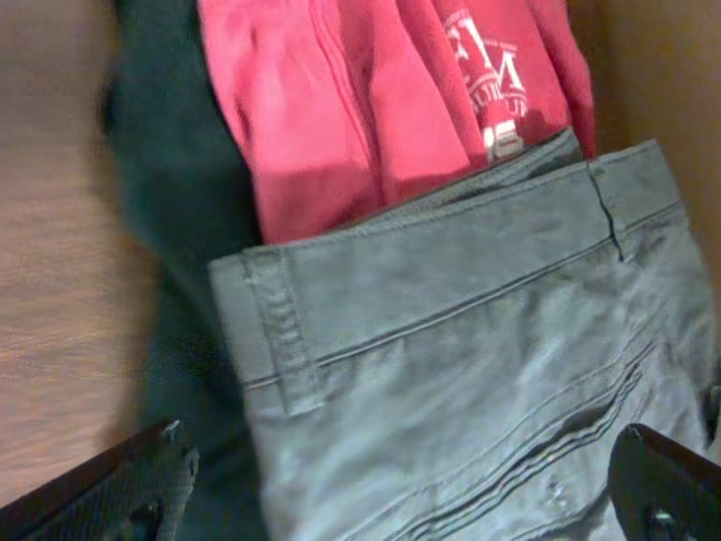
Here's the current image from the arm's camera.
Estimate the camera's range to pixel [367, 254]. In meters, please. About 0.153 meters
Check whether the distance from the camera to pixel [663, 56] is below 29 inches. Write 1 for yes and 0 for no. 1
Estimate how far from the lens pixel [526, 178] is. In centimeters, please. About 19.7 centimeters
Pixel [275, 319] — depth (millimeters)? About 141 millimeters
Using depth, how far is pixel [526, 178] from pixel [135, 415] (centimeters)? About 17.6 centimeters
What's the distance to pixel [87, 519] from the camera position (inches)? About 2.7 inches
